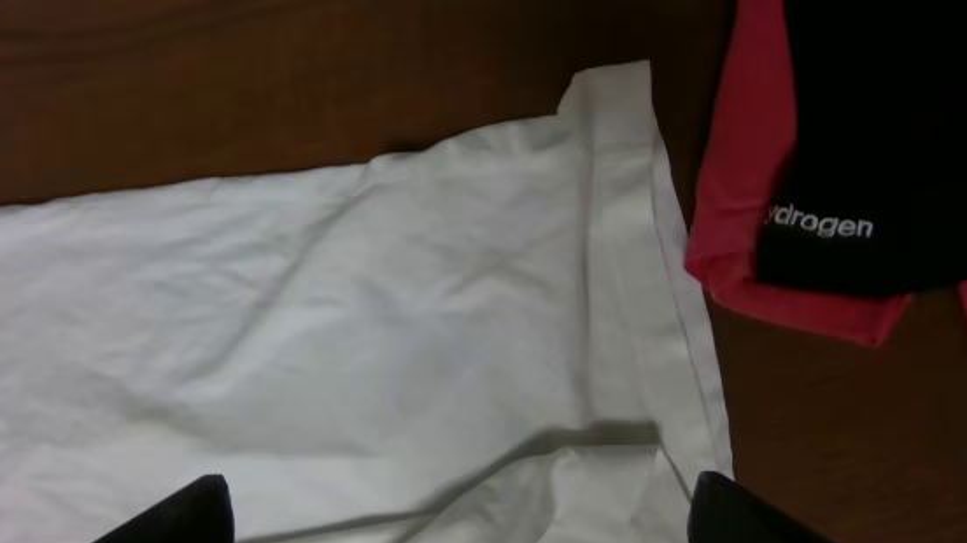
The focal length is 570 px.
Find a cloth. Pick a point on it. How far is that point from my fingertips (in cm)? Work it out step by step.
Where the fingertips would meet: pixel (456, 521), depth ≈ 9.5 cm
Cloth: pixel (319, 333), depth ≈ 30.5 cm
Forward = object depth − fingertip depth = 30.5 − 9.5 = 21.0 cm
Right of the fingertips ≈ -7.4 cm
Down from the fingertips ≈ -2.4 cm
Total distance = √(forward² + right² + down²) = √(21.0² + (-7.4)² + (-2.4)²) = 22.4 cm
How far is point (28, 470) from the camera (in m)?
0.332
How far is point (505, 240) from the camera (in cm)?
29.0
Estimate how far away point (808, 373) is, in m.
0.268
